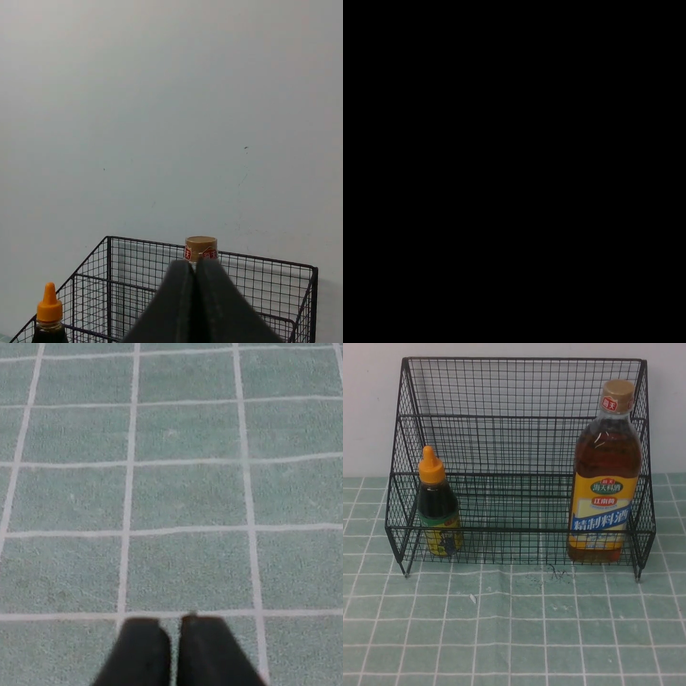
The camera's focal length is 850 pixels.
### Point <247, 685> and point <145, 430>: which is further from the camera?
Point <145, 430>.

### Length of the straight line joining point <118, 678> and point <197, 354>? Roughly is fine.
~33 centimetres.

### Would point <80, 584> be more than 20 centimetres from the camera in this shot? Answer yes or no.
Yes.

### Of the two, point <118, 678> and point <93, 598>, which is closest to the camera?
Point <118, 678>.

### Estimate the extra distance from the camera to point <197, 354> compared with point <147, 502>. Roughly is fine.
~7 centimetres.

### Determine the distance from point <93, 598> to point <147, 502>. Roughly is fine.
~5 centimetres.

